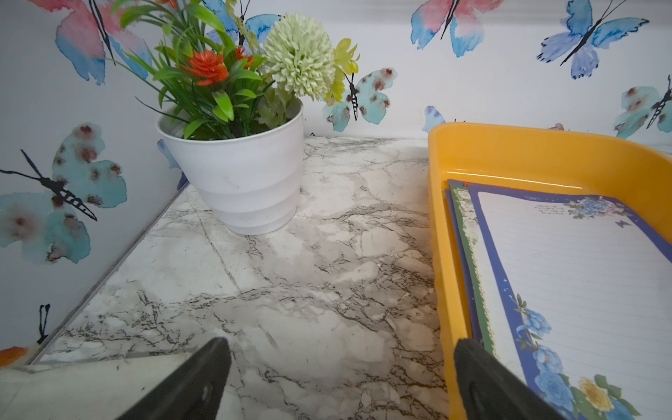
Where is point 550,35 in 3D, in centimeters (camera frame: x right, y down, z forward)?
(30.9, -24.6, 34.4)

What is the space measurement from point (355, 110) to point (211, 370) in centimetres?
41.9

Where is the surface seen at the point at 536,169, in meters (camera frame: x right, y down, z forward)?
(0.256, -0.055, 0.306)

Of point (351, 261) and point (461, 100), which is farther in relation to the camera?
point (461, 100)

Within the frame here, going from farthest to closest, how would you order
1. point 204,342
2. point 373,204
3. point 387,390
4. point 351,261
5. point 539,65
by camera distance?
point 539,65 → point 373,204 → point 351,261 → point 204,342 → point 387,390

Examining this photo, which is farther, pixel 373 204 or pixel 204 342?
pixel 373 204

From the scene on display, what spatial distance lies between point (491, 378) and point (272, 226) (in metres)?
0.225

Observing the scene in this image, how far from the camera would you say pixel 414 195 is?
30.3 centimetres

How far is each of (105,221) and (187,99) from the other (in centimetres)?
22.8

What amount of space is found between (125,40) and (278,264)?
0.354 m

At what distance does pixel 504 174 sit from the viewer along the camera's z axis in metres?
0.317

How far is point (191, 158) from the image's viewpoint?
184 mm

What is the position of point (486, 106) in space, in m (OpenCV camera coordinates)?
(0.255, -0.175, 0.408)

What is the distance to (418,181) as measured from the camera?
1.063 ft

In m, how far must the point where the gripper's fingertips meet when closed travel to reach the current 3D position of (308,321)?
0.102

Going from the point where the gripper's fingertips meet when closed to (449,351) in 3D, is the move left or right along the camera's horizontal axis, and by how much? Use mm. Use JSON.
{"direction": "right", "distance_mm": 57}

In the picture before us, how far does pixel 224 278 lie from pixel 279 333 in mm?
75

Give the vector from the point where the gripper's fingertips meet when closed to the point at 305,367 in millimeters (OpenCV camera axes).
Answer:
(-24, 51, 71)

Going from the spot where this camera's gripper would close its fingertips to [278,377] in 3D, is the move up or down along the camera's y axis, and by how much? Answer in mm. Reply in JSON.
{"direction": "down", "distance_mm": 55}

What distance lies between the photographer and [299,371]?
6.50 inches

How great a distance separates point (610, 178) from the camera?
0.926 feet

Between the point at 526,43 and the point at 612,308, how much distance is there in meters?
0.356

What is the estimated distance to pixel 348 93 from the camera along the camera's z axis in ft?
1.354

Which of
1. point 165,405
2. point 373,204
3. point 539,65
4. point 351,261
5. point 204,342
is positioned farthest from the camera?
point 539,65

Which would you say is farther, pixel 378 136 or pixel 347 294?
pixel 378 136

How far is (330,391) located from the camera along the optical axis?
0.156 m

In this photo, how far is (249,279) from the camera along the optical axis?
217mm
